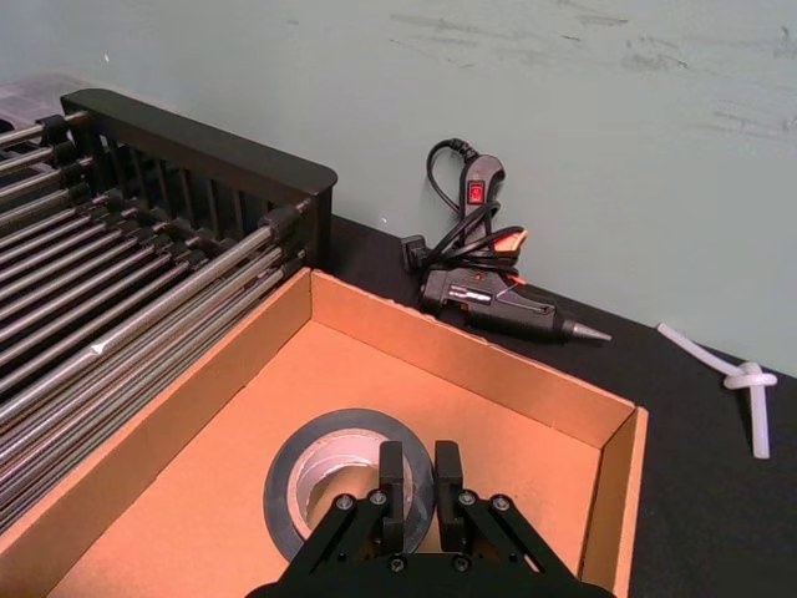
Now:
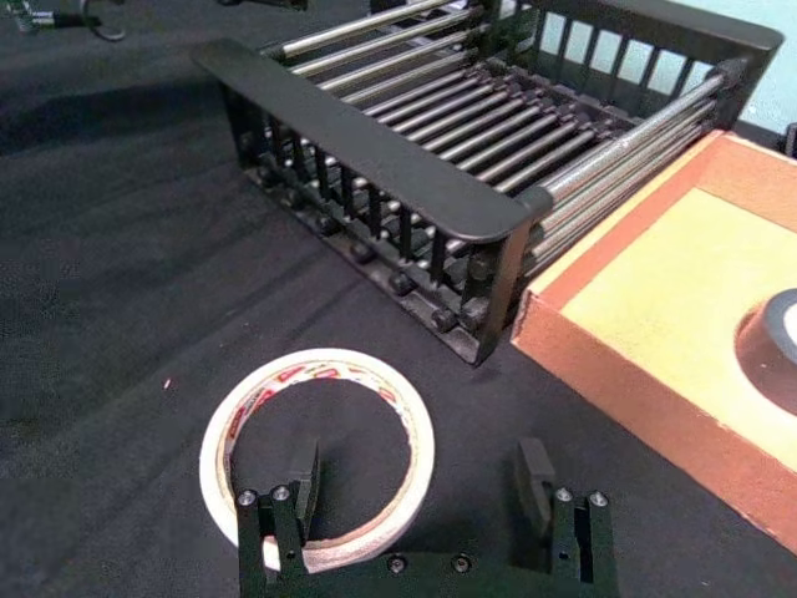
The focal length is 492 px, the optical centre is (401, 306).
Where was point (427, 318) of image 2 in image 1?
out of view
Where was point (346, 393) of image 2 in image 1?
out of view
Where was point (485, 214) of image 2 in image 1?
out of view
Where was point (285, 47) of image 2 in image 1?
out of view
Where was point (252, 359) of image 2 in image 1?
out of view
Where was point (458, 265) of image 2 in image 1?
out of view
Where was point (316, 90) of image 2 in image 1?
out of view
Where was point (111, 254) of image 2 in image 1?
out of view
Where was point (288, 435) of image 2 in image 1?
out of view
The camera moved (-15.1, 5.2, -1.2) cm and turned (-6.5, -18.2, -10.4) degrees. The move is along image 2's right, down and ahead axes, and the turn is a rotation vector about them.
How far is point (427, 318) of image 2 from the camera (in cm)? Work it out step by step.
Same point in image 1: out of view, so can't triangulate
Depth by eye ≈ 24.7 cm
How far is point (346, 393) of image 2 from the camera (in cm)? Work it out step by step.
Same point in image 1: out of view, so can't triangulate
Depth by eye ≈ 22.4 cm
